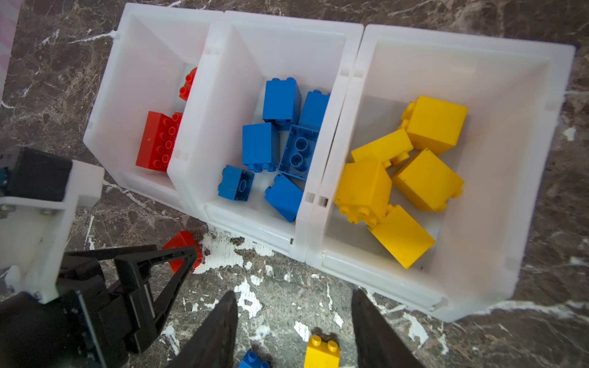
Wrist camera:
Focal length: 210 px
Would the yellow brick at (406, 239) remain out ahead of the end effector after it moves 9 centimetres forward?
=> nope
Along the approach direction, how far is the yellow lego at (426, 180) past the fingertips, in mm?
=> roughly 91 millimetres
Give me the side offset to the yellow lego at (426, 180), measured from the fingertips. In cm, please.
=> 11.2 centimetres to the right
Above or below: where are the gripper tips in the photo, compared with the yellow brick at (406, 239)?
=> below
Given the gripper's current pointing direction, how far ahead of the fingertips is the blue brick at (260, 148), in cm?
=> roughly 13.9 centimetres
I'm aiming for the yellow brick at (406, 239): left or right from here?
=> right
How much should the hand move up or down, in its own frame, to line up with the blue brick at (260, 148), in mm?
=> 23 millimetres up
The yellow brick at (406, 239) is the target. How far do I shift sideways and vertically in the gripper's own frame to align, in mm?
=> 95 millimetres to the right; 27 millimetres down
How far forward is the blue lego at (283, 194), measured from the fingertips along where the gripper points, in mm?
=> roughly 126 millimetres
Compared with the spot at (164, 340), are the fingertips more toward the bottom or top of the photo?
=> top
